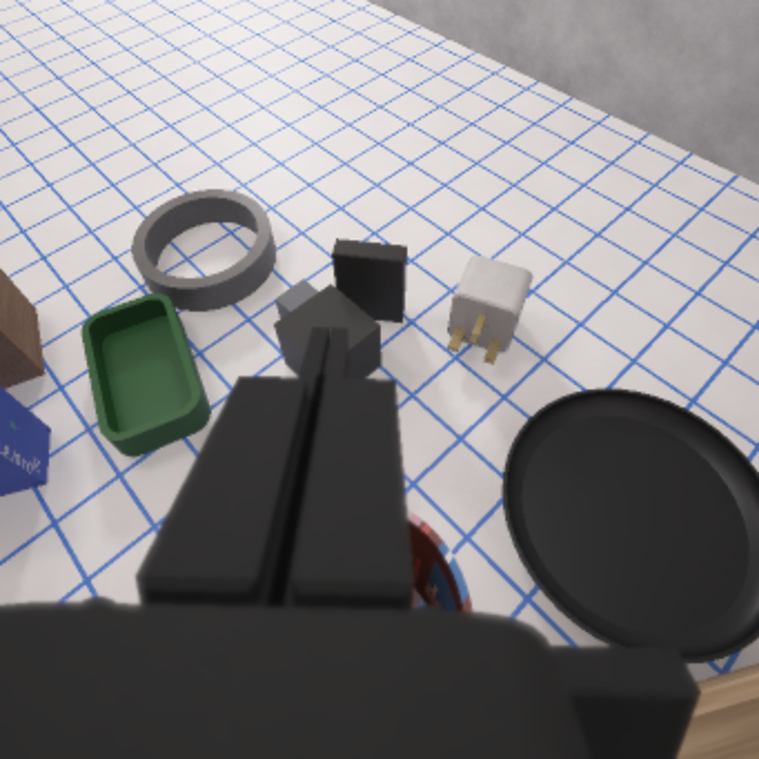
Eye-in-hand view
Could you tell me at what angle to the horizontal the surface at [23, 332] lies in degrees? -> 90
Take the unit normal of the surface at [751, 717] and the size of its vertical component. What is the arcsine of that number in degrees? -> 90
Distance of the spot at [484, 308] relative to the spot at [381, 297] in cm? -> 6
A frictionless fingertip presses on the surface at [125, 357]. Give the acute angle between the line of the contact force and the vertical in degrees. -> 0
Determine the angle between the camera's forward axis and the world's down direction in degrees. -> 30
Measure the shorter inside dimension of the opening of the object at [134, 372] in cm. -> 5
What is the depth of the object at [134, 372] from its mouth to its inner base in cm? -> 2
